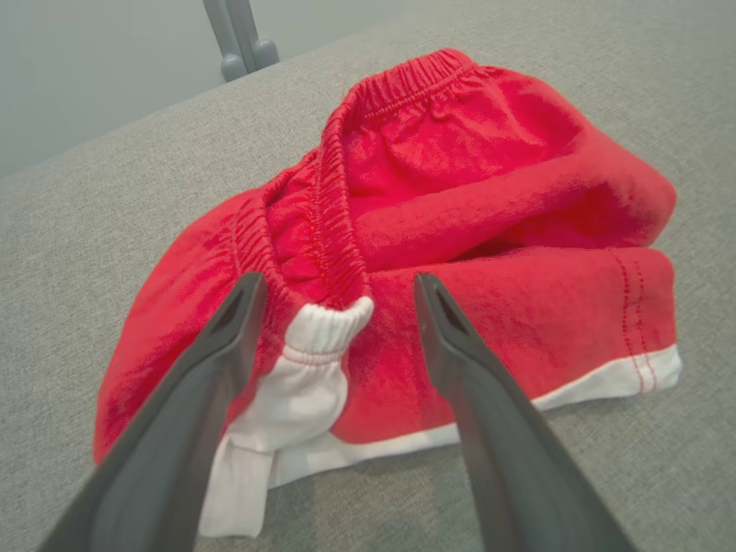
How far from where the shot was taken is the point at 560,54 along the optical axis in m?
0.273

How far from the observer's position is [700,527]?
13.8 centimetres

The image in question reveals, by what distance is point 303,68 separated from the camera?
281 millimetres

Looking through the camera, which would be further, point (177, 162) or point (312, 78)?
point (312, 78)

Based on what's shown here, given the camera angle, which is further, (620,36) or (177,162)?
(620,36)

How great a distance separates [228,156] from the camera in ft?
0.748

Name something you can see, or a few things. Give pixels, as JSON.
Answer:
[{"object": "garment", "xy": [489, 191]}]

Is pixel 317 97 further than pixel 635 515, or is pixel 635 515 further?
pixel 317 97

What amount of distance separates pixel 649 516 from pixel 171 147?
0.306 m

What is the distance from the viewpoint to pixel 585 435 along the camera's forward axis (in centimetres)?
15.3

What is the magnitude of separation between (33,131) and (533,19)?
2.011 feet

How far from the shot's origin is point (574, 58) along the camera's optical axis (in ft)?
0.888

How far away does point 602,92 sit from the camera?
0.250 meters

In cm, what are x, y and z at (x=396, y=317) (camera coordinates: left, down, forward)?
(-0.9, 1.4, 12.6)

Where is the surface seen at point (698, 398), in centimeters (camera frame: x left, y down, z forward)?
(-13.2, 4.9, 15.9)

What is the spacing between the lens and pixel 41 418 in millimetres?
151

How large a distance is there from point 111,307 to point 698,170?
32.4 cm

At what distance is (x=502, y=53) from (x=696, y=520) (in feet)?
0.934
